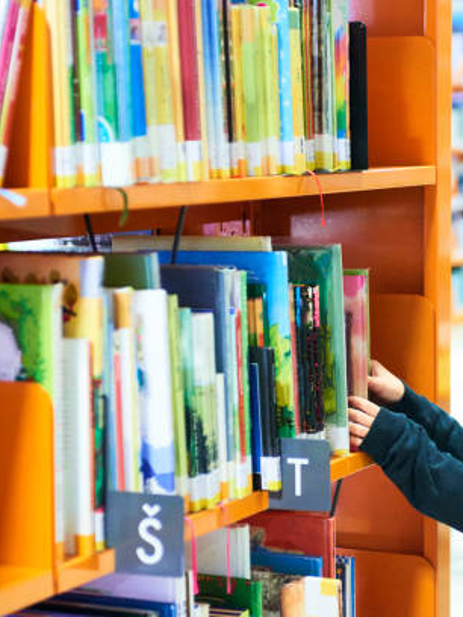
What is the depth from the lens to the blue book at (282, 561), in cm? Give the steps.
Edge pixels: (251, 557), (322, 569)
Actual size across the line of sight ≈ 10.0 cm
Apparent size = sqrt((322 - 251)^2 + (569 - 557)^2) = 72 px
Focal length ≈ 1890 px
Distance = focal length * actual size / apparent size = 1890 * 10.0 / 72 = 262.5 cm
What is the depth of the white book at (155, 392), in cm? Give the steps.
Edge pixels: (150, 289), (160, 494)
Actual size across the line of sight ≈ 24.1 cm
Apparent size = sqrt((160 - 150)^2 + (494 - 289)^2) = 205 px
Distance = focal length * actual size / apparent size = 1890 * 24.1 / 205 = 222.2 cm
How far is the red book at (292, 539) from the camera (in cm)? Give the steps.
Edge pixels: (252, 541), (335, 540)
Actual size across the line of sight ≈ 11.7 cm
Apparent size = sqrt((335 - 252)^2 + (541 - 540)^2) = 83 px
Distance = focal length * actual size / apparent size = 1890 * 11.7 / 83 = 266.4 cm
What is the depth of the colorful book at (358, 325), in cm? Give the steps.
Edge pixels: (355, 269), (359, 396)
Actual size across the line of sight ≈ 18.0 cm
Apparent size = sqrt((359 - 355)^2 + (396 - 269)^2) = 127 px
Distance = focal length * actual size / apparent size = 1890 * 18.0 / 127 = 267.9 cm
